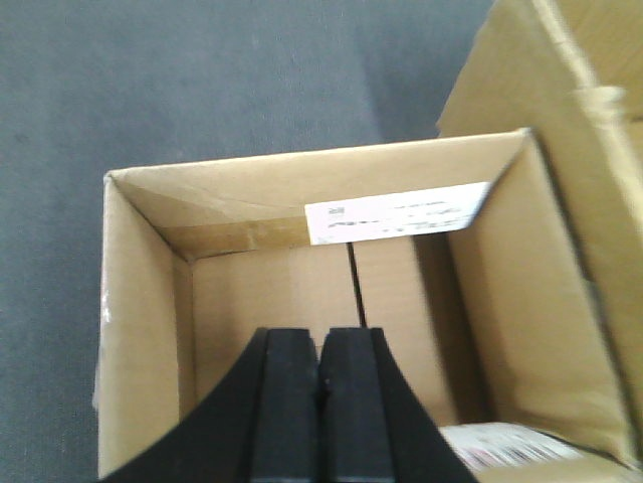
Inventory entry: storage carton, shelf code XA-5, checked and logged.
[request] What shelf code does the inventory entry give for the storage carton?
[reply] The shelf code is XA-5.
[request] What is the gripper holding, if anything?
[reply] The gripper doesn't appear to be holding anything.
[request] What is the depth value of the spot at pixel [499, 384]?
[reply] around 12.0 inches
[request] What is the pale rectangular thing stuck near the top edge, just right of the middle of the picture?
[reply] A white label.
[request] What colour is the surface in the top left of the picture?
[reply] The surface is dark grey.
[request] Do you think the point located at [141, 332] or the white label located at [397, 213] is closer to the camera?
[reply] the point located at [141, 332]
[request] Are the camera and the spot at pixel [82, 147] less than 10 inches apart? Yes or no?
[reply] no
